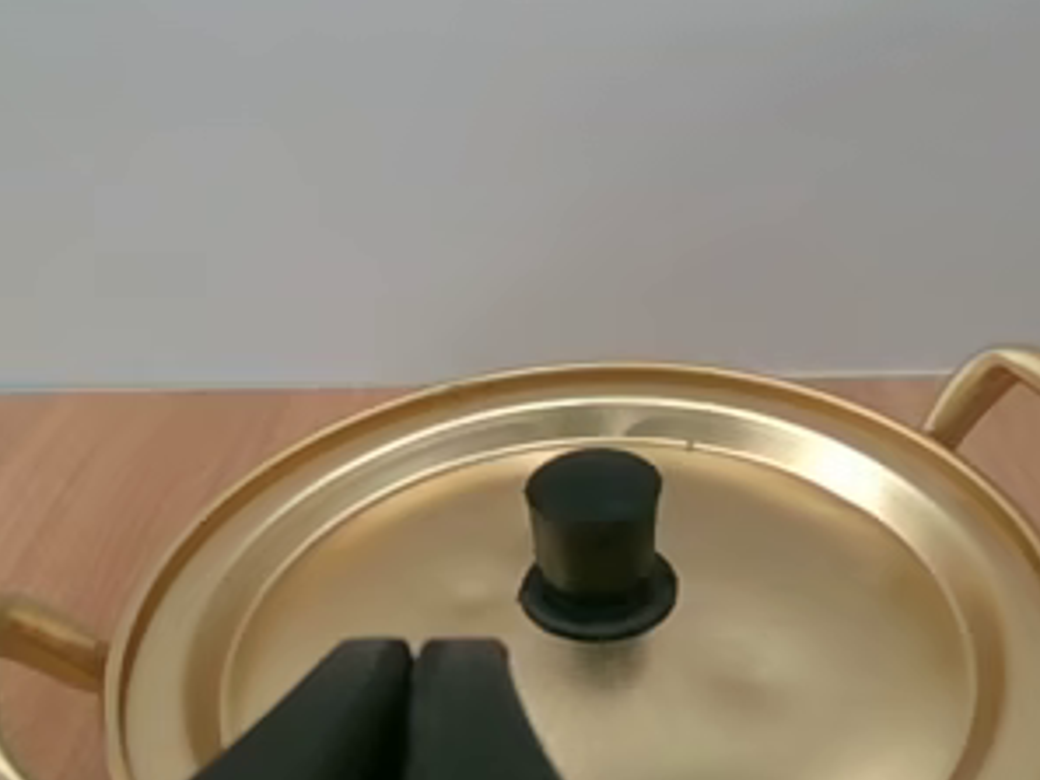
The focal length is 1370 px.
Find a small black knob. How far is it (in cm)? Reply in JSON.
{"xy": [600, 582], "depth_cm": 22.3}
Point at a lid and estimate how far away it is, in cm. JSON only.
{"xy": [796, 648], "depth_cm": 22.1}
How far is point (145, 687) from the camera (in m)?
0.226
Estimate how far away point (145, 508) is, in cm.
40.0
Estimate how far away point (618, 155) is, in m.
0.413
